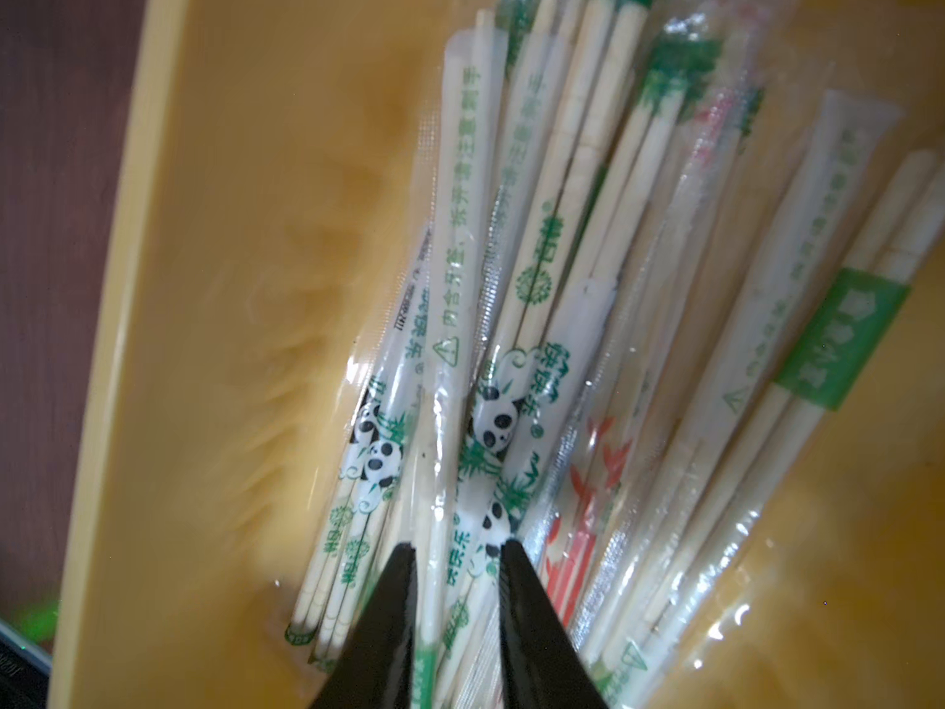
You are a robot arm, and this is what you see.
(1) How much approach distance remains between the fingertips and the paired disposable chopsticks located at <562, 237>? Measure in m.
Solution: 0.030 metres.
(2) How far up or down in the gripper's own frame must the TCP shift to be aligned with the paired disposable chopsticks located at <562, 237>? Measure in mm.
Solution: Up 65 millimetres.
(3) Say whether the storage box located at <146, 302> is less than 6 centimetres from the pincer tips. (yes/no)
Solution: No.
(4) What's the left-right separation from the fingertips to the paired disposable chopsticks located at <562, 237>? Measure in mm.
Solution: Right 20 millimetres.
